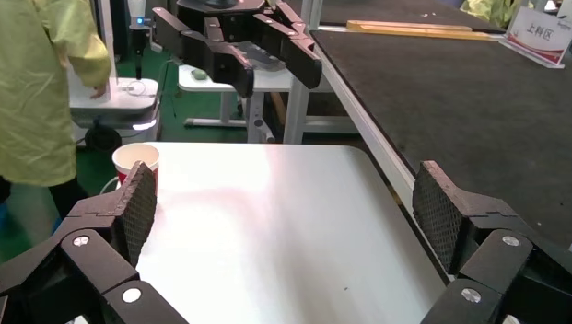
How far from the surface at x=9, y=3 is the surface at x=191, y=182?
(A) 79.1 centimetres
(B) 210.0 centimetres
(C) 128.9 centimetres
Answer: (A) 79.1 centimetres
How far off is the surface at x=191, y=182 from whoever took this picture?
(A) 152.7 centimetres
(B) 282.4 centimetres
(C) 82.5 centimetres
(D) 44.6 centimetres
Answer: (C) 82.5 centimetres
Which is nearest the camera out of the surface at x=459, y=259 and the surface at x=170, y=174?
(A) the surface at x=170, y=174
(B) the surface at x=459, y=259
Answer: (B) the surface at x=459, y=259
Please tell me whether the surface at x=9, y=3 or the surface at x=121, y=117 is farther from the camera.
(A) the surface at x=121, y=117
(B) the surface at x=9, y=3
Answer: (A) the surface at x=121, y=117
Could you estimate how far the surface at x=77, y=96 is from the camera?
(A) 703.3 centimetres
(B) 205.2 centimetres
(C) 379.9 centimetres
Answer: (B) 205.2 centimetres
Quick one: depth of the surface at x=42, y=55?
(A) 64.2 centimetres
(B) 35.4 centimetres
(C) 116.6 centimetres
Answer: (C) 116.6 centimetres
